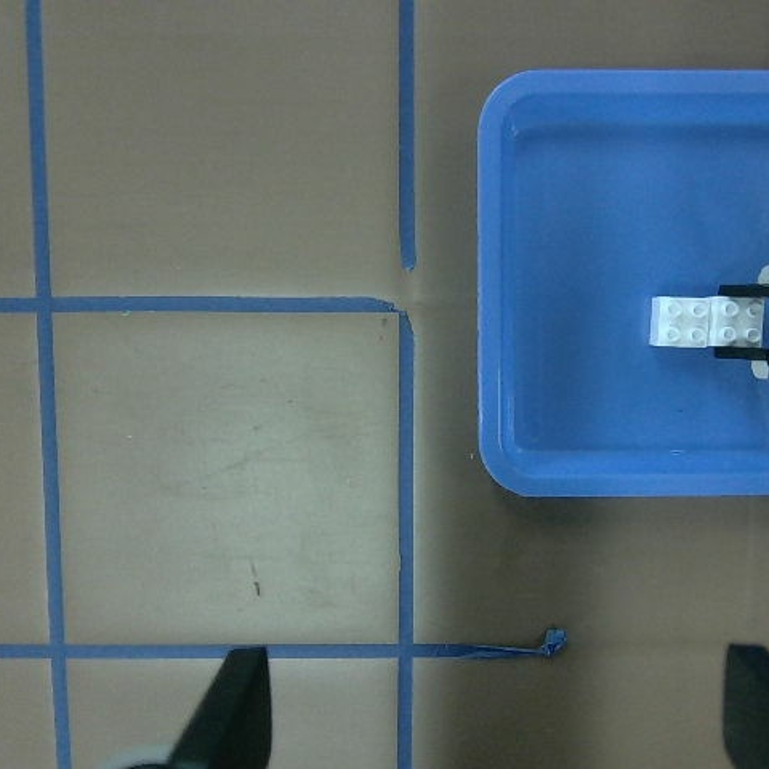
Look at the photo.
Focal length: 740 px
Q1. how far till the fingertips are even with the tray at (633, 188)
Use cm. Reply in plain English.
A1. Projected onto the approach axis, the distance from the fingertips to the tray comes to 35.1 centimetres.

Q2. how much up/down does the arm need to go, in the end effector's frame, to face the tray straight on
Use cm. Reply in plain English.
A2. For the arm to point straight at the tray, its up/down shift in the gripper's own frame is 15.1 centimetres up.

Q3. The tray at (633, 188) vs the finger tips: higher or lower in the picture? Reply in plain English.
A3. The tray at (633, 188) is higher in the picture.

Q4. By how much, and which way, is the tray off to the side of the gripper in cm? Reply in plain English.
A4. I need to move sideways to line up with the tray, and the move is 11.1 centimetres to the right.

